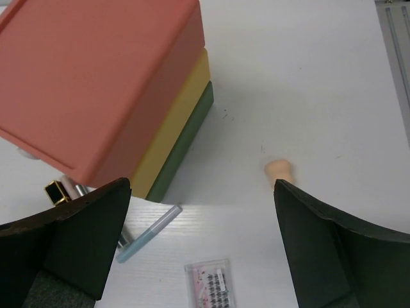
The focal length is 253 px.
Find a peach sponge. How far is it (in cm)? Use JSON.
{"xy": [281, 171], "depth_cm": 37.4}
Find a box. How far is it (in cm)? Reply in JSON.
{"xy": [141, 96], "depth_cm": 21.6}
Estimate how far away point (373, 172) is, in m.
0.392
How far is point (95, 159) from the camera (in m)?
0.206
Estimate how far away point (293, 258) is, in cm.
11.3
